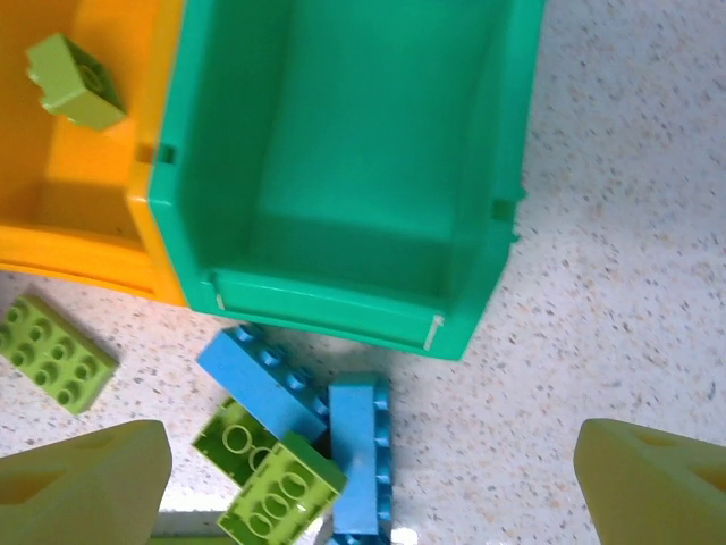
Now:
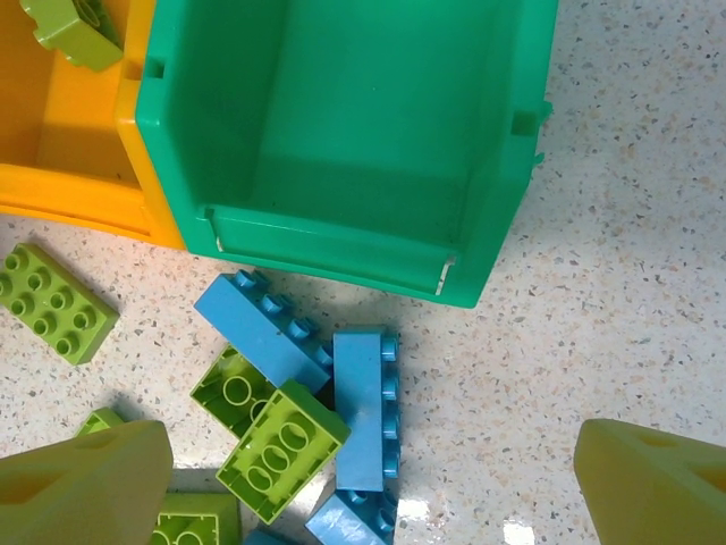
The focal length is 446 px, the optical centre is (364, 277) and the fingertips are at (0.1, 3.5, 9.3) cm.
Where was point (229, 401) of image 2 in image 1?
[229, 449]
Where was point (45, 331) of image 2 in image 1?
[46, 382]
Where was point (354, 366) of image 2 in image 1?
[349, 416]
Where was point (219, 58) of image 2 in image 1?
[222, 135]
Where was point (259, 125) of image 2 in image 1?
[255, 185]
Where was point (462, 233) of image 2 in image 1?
[447, 291]
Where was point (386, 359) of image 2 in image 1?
[378, 408]
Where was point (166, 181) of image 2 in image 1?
[174, 251]
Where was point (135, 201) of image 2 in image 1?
[140, 264]
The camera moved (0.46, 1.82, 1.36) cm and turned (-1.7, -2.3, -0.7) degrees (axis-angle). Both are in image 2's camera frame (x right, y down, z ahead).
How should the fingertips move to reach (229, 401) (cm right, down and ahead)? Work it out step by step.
Match in image 1: (229, 449)
Lens distortion: small
With the camera's turn undone = (229, 449) rotated by (1.7, 2.3, 0.7) degrees = (248, 431)
Shift in y = 431 - 401 = 30 px
Pixels from centre = 431 - 277 = 154 px
Depth = (focal length * move down - pixels from centre * move ahead) / shift = (446 * 1.82 - 154 * 1.36) / 30 = (811.72 - 209.44) / 30 = 602.28 / 30 = 20.1 cm
Right of the camera = (x - centre x) * depth / focal length = (229 - 364) * 20.1 / 446 = -6.1 cm
Down from the camera = (y - centre y) * depth / focal length = (401 - 277) * 20.1 / 446 = 5.6 cm
From the fingertips = (right, down, depth) - fingertips = (-6.1, 5.6, 20.1) - (0.1, 3.5, 9.3) = (-6.2, 2.1, 10.8) cm
Would closing now pinch that exact spot? no
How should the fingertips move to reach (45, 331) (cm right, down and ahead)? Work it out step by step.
Match in image 1: (46, 382)
Lens distortion: small
With the camera's turn undone = (46, 382) rotated by (1.7, 2.3, 0.7) degrees = (73, 362)
Shift in y = 362 - 331 = 31 px
Pixels from centre = 362 - 277 = 85 px
Depth = (focal length * move down - pixels from centre * move ahead) / shift = (446 * 1.82 - 85 * 1.36) / 31 = (811.72 - 115.6) / 31 = 696.12 / 31 = 22.5 cm
Right of the camera ~ -16.3 cm
Down from the camera ~ 2.8 cm
From the fingertips = (right, down, depth) - fingertips = (-16.3, 2.8, 22.5) - (0.1, 3.5, 9.3) = (-16.4, -0.7, 13.2) cm
Would closing now pinch that exact spot? no
